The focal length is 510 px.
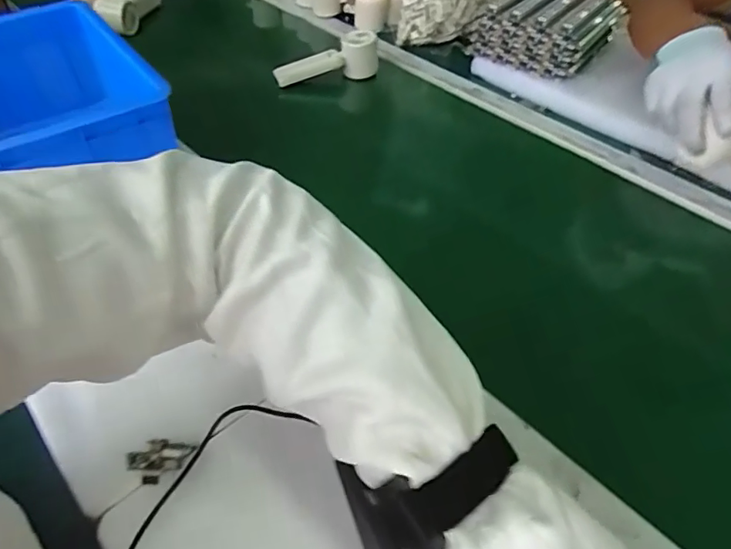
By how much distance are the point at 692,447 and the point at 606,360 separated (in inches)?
6.28

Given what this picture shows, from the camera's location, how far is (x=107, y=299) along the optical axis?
204 mm

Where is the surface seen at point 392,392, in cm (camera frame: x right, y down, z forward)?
(1.0, 5.0, 21.5)

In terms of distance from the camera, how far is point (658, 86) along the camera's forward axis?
0.61 m

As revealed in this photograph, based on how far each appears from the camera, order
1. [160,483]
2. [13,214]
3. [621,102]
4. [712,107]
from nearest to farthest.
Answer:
[13,214]
[160,483]
[712,107]
[621,102]

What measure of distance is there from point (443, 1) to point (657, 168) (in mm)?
429

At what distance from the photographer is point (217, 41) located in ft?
3.80

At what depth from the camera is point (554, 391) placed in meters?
0.84

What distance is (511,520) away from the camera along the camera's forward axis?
0.21 metres

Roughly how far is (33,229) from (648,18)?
92.7 cm

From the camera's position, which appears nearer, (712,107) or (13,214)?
(13,214)

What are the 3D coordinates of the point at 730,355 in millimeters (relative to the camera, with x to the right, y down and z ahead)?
(501, 114, 744)

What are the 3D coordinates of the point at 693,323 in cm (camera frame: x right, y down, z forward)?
(46.6, 7.2, 76.6)

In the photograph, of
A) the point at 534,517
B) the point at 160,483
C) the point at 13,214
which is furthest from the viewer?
the point at 160,483

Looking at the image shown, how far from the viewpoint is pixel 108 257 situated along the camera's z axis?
0.21 metres

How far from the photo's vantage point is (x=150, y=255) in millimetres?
220

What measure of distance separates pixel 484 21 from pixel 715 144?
38.9 cm

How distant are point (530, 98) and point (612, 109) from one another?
115 mm

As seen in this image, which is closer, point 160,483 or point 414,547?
point 414,547

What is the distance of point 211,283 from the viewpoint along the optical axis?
237 mm

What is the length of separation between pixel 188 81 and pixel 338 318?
3.882 ft

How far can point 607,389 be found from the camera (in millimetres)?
814

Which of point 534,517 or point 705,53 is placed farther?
point 705,53
